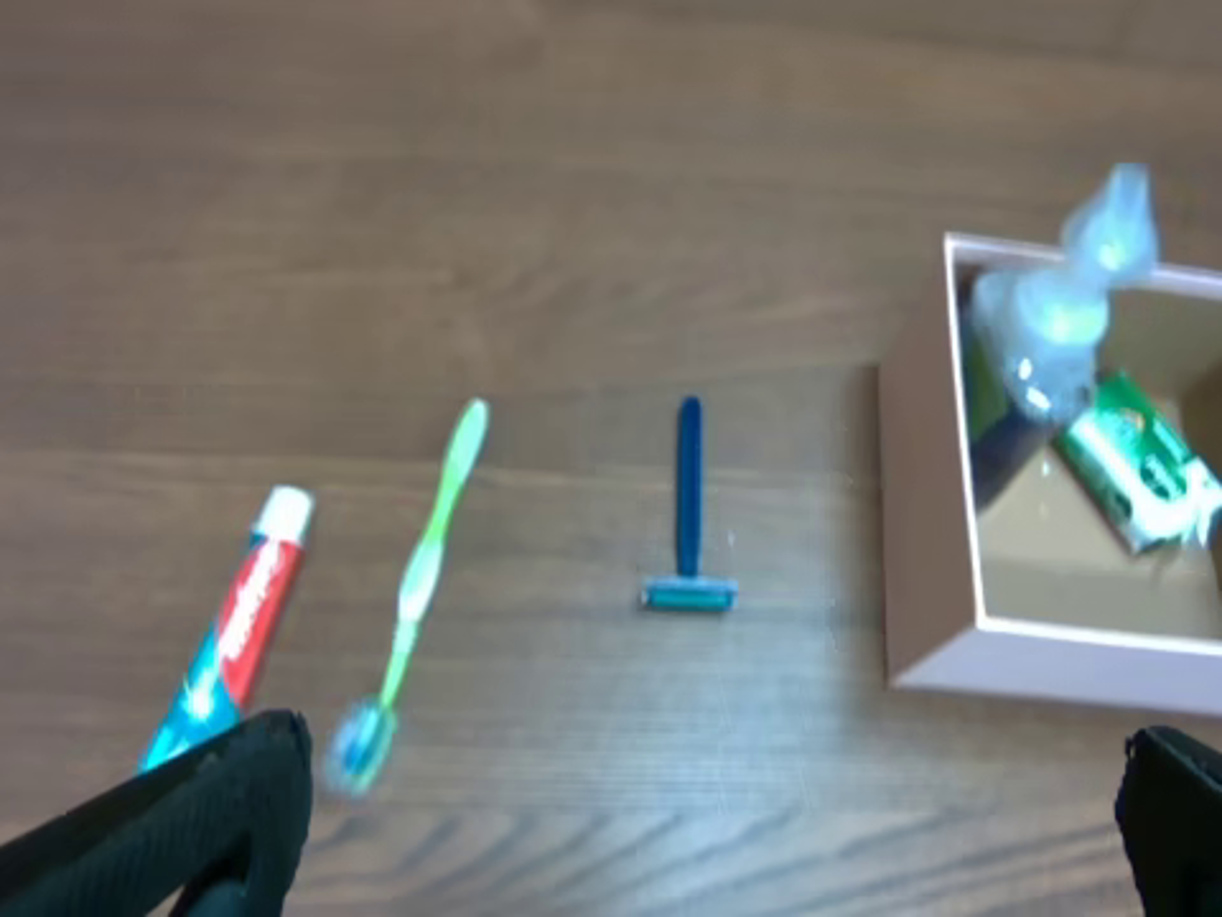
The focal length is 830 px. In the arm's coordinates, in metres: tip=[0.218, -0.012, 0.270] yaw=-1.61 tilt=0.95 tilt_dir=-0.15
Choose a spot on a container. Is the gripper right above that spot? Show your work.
Container: at (1126, 668)
Spot straight below the gripper: (617, 852)
Error right in the image ~ 0.197 m
Error up in the image ~ 0.066 m
Image right, in the arm's axes = (cos(yaw), sin(yaw)) = (cos(-1.61), sin(-1.61)) = (-0.039, -0.999)
Image up, in the arm's axes = (-sin(yaw), cos(yaw)) = (0.999, -0.039)
Move = error right * image right + error up * image up = 0.197 * (-0.039, -0.999) + 0.066 * (0.999, -0.039) = (0.058, -0.199) m
Target = tip + move = (0.218, -0.012) + (0.058, -0.199) = (0.276, -0.211) m
Length of the move = sqrt(0.058**2 + (-0.199)**2) = 0.207 m
Lined up (within 0.02 m)? 0.207 >= 0.02, so no
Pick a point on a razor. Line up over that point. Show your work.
Razor: at (686, 505)
Spot straight below the gripper: (617, 852)
Error right in the image ~ 0.024 m
Error up in the image ~ 0.157 m
Image right, in the arm's axes = (cos(yaw), sin(yaw)) = (cos(-1.61), sin(-1.61)) = (-0.039, -0.999)
Image up, in the arm's axes = (-sin(yaw), cos(yaw)) = (0.999, -0.039)
Move = error right * image right + error up * image up = 0.024 * (-0.039, -0.999) + 0.157 * (0.999, -0.039) = (0.156, -0.030) m
Target = tip + move = (0.218, -0.012) + (0.156, -0.030) = (0.374, -0.042) m
Length of the move = sqrt(0.156**2 + (-0.030)**2) = 0.159 m
Lined up before moving (within 0.02 m)? 0.159 >= 0.02, so no
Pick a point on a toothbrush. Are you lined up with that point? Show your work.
Toothbrush: at (421, 584)
Spot straight below the gripper: (617, 852)
Error right in the image ~ -0.095 m
Error up in the image ~ 0.109 m
Image right, in the arm's axes = (cos(yaw), sin(yaw)) = (cos(-1.61), sin(-1.61)) = (-0.039, -0.999)
Image up, in the arm's axes = (-sin(yaw), cos(yaw)) = (0.999, -0.039)
Move = error right * image right + error up * image up = -0.095 * (-0.039, -0.999) + 0.109 * (0.999, -0.039) = (0.113, 0.091) m
Target = tip + move = (0.218, -0.012) + (0.113, 0.091) = (0.331, 0.079) m
Length of the move = sqrt(0.113**2 + 0.091**2) = 0.145 m
Lined up (within 0.02 m)? 0.145 >= 0.02, so no
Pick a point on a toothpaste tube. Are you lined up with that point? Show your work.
Toothpaste tube: at (235, 632)
Spot straight below the gripper: (617, 852)
Error right in the image ~ -0.163 m
Error up in the image ~ 0.080 m
Image right, in the arm's axes = (cos(yaw), sin(yaw)) = (cos(-1.61), sin(-1.61)) = (-0.039, -0.999)
Image up, in the arm's axes = (-sin(yaw), cos(yaw)) = (0.999, -0.039)
Move = error right * image right + error up * image up = -0.163 * (-0.039, -0.999) + 0.080 * (0.999, -0.039) = (0.086, 0.160) m
Target = tip + move = (0.218, -0.012) + (0.086, 0.160) = (0.304, 0.148) m
Length of the move = sqrt(0.086**2 + 0.160**2) = 0.182 m
Lined up (within 0.02 m)? 0.182 >= 0.02, so no
